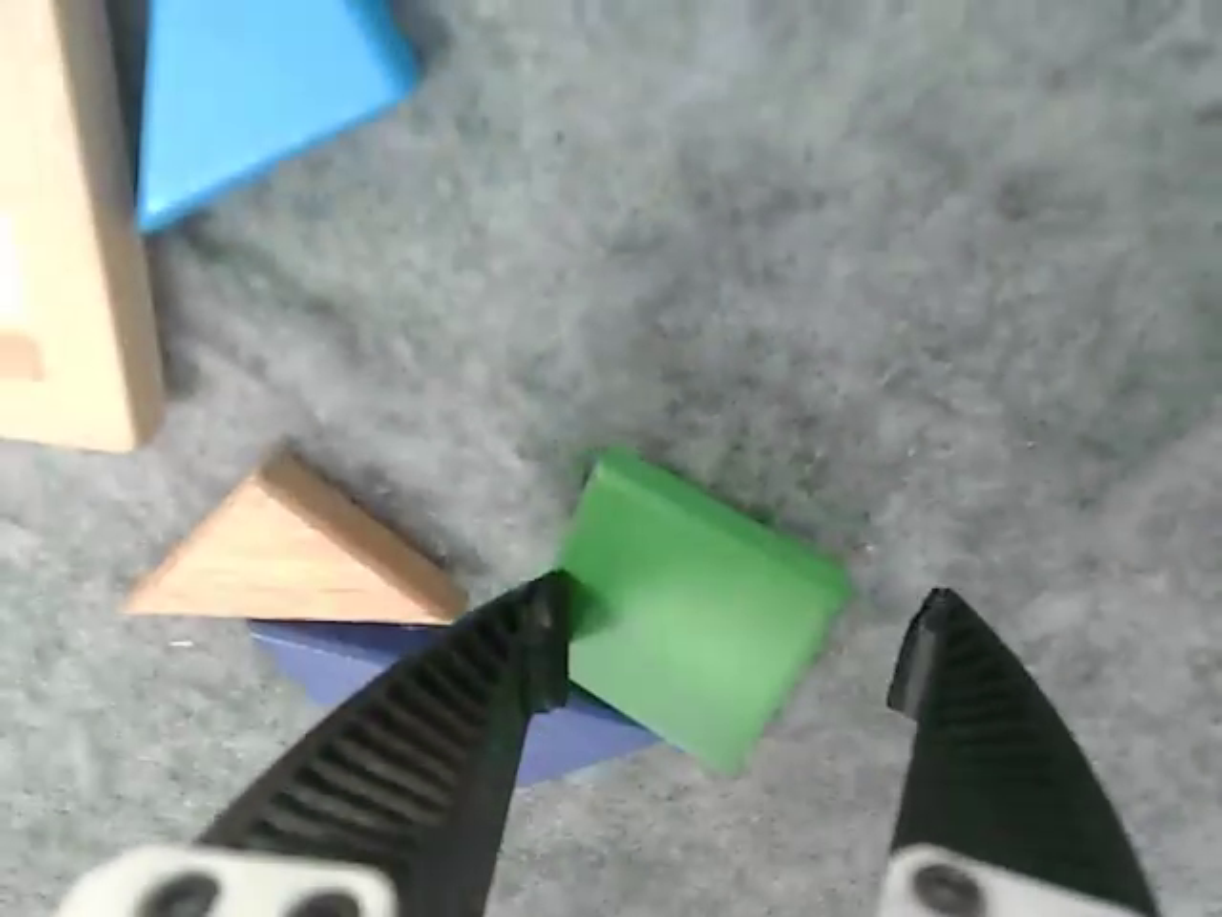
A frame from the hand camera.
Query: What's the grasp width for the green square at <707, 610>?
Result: 3.4 cm
